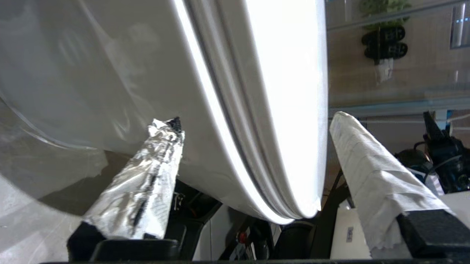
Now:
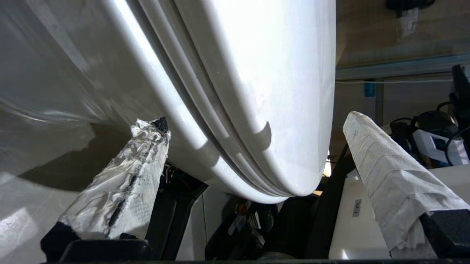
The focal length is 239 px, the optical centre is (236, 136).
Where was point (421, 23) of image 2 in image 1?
[396, 70]
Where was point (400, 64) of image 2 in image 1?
[380, 106]
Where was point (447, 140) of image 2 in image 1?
[424, 175]
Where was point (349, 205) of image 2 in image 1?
[343, 232]
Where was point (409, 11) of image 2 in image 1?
[385, 60]
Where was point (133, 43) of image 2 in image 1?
[209, 103]
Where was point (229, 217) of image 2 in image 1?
[231, 245]
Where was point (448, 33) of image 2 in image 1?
[419, 81]
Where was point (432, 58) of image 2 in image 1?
[407, 102]
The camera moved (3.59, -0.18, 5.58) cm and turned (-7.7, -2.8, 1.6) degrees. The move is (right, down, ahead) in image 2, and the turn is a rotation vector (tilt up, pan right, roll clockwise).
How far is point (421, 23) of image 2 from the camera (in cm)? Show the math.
In image 1: (396, 70)
Lens distortion: small
With the camera's turn undone = (396, 70) rotated by (7.7, 2.8, -1.6) degrees = (420, 26)
Parallax in y = 26 − 23 = 3 px, too small to triangulate
Depth ≈ 115.9 cm
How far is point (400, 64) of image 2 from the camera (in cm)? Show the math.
In image 1: (380, 106)
Lens distortion: small
With the camera's turn undone = (380, 106) rotated by (7.7, 2.8, -1.6) degrees = (399, 67)
Parallax in y = 67 − 64 = 3 px, too small to triangulate
Depth ≈ 102.0 cm
